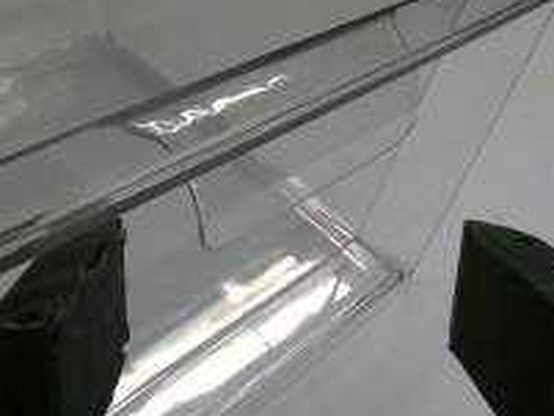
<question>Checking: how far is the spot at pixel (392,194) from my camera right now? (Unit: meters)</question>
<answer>0.20 meters</answer>
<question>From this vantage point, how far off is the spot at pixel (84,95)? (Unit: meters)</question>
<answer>0.26 meters</answer>
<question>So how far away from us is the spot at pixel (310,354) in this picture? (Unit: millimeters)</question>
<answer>197 millimeters</answer>
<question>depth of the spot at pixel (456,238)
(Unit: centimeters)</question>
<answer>25 centimeters</answer>
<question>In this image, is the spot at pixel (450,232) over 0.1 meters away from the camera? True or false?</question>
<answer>true</answer>
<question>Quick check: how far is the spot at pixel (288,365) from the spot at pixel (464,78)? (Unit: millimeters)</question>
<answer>101 millimeters</answer>
